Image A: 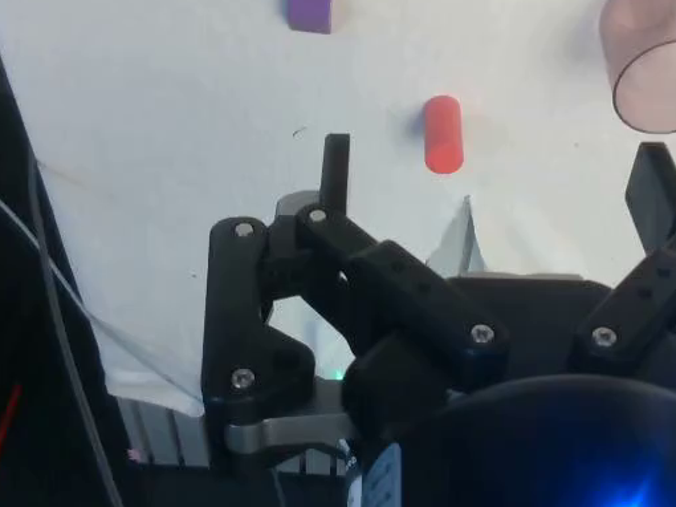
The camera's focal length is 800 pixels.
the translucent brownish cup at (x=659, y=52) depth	49.9 centimetres
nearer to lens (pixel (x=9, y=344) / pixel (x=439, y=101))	pixel (x=439, y=101)
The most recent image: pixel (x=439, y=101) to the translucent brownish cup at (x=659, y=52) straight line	17.0 centimetres
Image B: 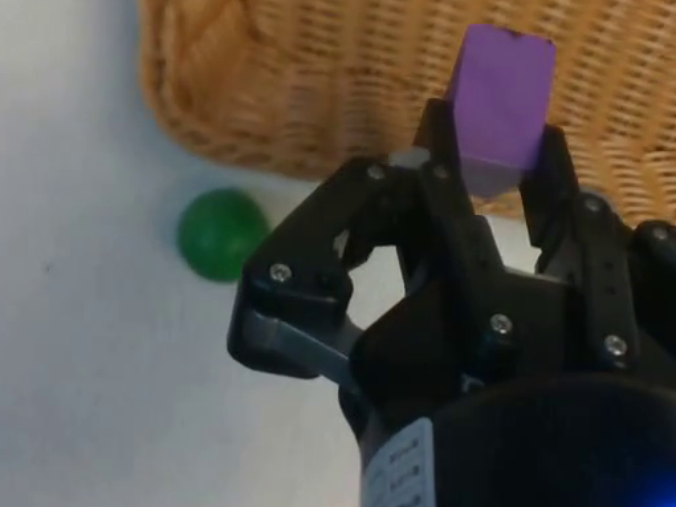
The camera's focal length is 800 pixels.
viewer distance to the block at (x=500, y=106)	21.9 centimetres
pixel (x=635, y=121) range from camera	37.5 centimetres
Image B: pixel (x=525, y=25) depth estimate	35.0 centimetres
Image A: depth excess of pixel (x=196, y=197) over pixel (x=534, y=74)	12.1 centimetres
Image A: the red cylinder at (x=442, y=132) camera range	59.1 centimetres
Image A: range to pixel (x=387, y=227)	72.6 centimetres
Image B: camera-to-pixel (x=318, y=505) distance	49.0 centimetres
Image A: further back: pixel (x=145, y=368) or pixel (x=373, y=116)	pixel (x=145, y=368)
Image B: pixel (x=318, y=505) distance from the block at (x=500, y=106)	33.7 centimetres
